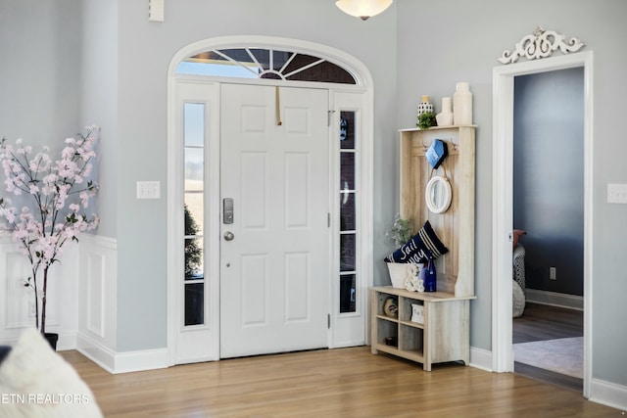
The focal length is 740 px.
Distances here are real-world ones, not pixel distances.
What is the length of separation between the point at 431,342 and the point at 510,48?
2.07 metres

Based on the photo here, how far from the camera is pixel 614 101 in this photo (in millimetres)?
4258

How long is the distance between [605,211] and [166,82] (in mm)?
2999

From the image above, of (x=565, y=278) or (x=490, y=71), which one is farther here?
(x=565, y=278)

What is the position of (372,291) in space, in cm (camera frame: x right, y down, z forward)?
(45, 63, 566)

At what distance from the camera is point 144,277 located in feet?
16.8

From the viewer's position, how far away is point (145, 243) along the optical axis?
5.11m

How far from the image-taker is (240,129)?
17.8 ft

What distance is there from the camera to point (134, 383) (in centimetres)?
477

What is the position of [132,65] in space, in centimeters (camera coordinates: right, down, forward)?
(-123, -98, 505)

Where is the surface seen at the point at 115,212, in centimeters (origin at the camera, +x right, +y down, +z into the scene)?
(-135, 3, 505)

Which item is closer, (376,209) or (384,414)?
(384,414)

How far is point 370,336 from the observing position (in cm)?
589

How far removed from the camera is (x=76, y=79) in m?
5.73

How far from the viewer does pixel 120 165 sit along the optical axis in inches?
198

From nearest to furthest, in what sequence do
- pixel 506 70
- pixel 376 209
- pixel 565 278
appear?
pixel 506 70, pixel 376 209, pixel 565 278

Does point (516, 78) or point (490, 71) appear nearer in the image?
point (490, 71)

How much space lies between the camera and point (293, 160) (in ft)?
18.5

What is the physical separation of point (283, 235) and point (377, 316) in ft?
3.10

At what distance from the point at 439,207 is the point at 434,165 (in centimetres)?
31

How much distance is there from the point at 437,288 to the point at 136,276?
2172 millimetres

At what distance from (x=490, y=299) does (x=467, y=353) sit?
443mm

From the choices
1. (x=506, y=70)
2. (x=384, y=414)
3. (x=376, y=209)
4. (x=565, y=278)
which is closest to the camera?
(x=384, y=414)
